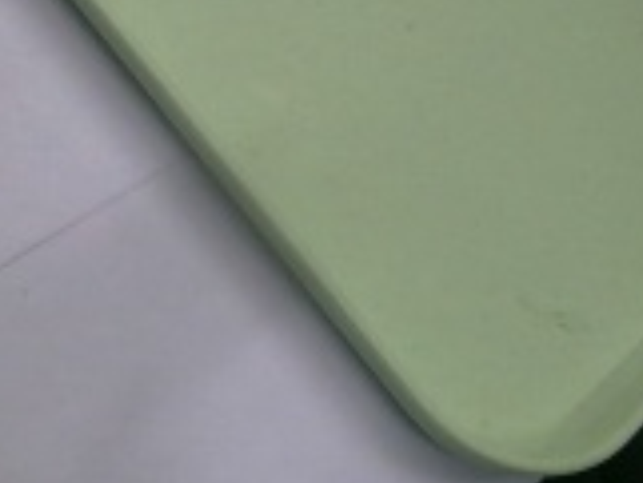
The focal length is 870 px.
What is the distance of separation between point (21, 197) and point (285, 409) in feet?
0.239

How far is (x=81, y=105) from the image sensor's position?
0.197m

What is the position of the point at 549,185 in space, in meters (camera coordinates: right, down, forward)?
(0.058, -0.014, 0.233)

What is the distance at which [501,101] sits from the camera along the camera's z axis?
24.0 centimetres

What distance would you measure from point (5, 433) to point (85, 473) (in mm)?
17

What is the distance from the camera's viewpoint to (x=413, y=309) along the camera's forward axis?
0.665ft

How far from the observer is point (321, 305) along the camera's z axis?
7.62 inches

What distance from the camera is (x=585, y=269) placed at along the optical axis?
22.6 cm

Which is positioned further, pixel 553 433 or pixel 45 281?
pixel 553 433

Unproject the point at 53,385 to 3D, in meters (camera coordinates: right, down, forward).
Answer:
(-0.053, 0.029, 0.167)

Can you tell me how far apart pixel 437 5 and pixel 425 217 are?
0.220ft

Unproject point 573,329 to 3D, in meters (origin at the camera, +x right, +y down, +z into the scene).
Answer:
(0.059, 0.021, 0.217)

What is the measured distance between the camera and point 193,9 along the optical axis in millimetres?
216

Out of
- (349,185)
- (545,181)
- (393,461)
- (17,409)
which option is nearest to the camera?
(17,409)

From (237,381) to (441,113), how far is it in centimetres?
9.2

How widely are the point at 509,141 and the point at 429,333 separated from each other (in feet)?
0.205

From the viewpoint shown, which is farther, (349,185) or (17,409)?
(349,185)

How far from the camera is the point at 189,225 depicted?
195mm

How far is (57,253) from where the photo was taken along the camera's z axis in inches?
7.06

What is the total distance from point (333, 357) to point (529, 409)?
4.6 centimetres

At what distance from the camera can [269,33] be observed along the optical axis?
0.221m

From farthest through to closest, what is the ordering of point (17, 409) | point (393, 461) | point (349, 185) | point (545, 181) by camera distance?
point (545, 181)
point (349, 185)
point (393, 461)
point (17, 409)

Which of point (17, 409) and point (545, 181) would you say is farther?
point (545, 181)
